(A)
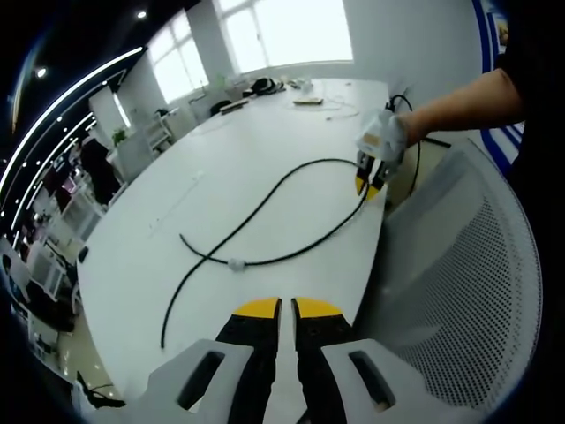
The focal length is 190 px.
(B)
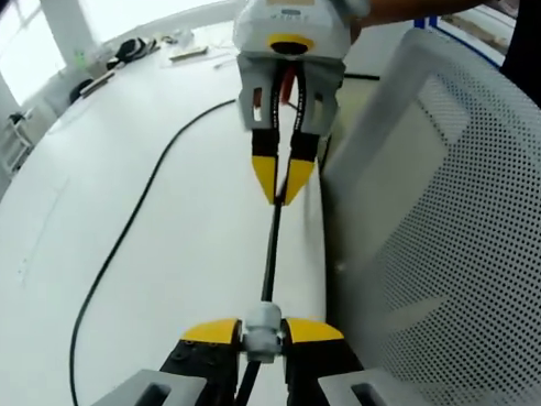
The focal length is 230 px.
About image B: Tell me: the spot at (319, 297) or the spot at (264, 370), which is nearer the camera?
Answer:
The spot at (264, 370)
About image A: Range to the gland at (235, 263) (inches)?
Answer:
About 14 in
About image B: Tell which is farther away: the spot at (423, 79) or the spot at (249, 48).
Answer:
The spot at (423, 79)
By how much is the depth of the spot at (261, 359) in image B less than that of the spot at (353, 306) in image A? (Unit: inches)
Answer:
6 in
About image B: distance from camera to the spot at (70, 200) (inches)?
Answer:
About 14 in
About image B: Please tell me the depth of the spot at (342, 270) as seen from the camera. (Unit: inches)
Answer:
About 10 in
